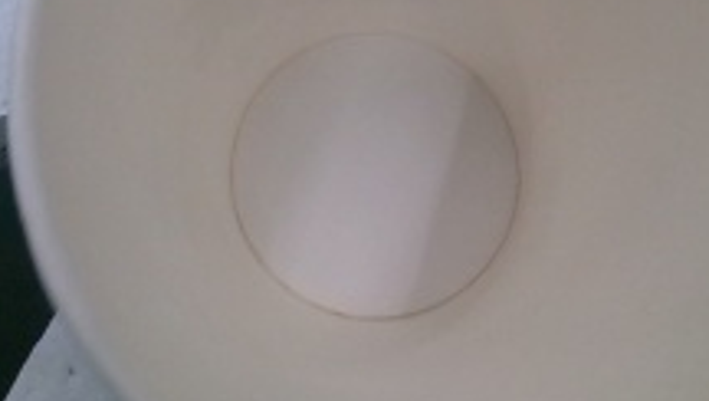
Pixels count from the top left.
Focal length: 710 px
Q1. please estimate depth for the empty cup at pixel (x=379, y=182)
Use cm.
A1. 13.5 centimeters

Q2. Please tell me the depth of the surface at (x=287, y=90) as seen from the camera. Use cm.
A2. 13.6 centimeters

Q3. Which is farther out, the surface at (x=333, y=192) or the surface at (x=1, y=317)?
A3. the surface at (x=333, y=192)

